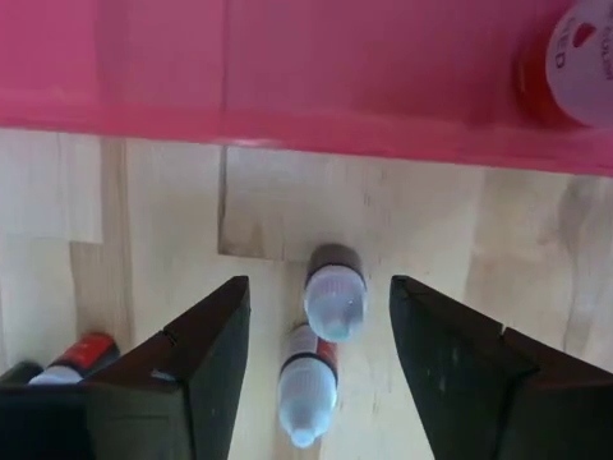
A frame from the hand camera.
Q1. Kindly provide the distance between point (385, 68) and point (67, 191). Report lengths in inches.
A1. approximately 4.7 in

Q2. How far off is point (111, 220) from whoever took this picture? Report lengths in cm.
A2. approximately 14.8 cm

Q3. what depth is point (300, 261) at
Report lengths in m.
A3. approximately 0.147 m

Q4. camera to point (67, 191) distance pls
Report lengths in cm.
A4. approximately 14.7 cm

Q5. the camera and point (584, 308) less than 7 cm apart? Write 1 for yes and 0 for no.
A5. 0

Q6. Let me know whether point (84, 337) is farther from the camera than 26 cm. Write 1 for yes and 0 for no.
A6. 0

